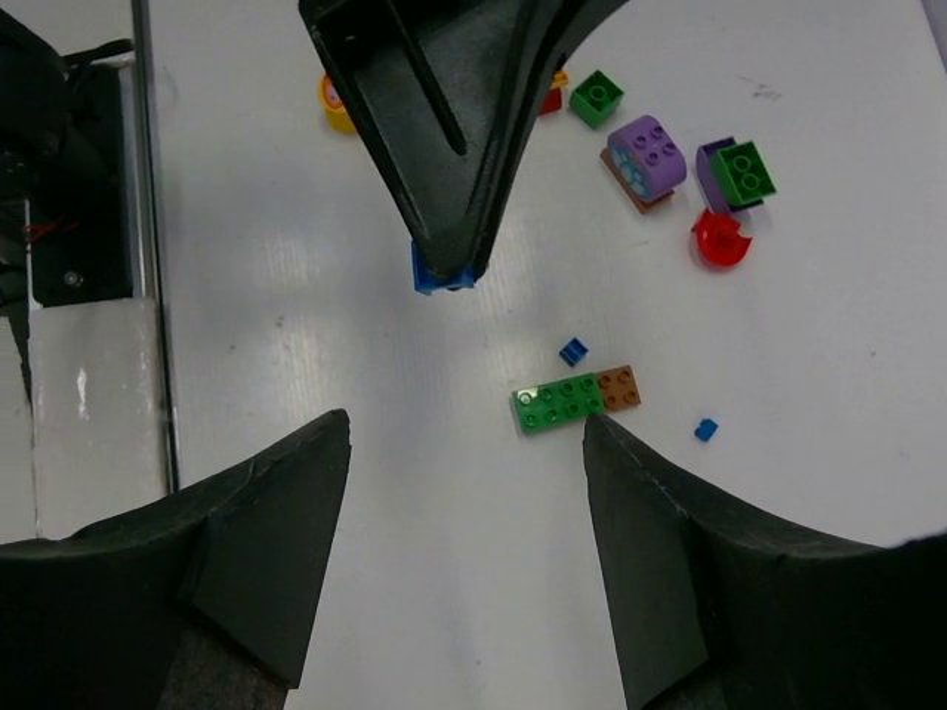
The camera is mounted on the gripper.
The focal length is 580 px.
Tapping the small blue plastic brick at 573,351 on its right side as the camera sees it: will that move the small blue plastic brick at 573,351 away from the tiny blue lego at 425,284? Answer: No
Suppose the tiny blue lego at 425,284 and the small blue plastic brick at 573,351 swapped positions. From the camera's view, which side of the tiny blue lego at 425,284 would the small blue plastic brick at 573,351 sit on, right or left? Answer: Left
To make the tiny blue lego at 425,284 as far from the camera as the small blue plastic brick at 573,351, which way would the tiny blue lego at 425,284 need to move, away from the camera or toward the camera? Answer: Away from the camera
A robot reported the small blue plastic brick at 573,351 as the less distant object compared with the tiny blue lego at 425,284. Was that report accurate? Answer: No
